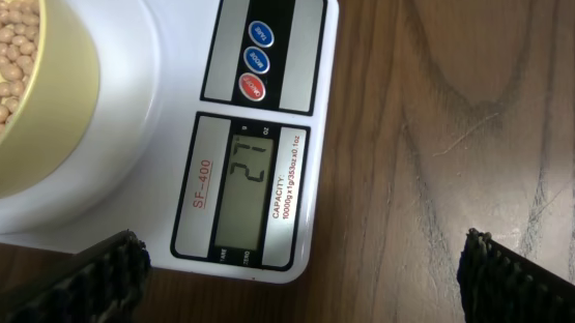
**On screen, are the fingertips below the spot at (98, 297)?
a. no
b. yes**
a.

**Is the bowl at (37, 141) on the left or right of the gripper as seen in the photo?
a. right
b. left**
b.

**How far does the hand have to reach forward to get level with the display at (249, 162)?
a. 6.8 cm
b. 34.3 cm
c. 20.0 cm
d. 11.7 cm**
a.

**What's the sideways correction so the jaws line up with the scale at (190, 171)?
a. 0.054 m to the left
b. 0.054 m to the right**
a.

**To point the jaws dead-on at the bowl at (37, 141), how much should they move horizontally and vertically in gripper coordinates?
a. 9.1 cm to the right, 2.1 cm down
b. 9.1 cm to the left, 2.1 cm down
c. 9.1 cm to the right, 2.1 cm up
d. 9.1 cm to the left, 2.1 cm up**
d.

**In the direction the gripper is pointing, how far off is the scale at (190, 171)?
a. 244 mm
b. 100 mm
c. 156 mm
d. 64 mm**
d.

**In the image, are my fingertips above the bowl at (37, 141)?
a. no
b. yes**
a.

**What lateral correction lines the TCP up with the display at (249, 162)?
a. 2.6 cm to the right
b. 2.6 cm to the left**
b.

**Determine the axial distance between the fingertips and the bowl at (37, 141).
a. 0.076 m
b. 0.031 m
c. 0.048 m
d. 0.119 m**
b.

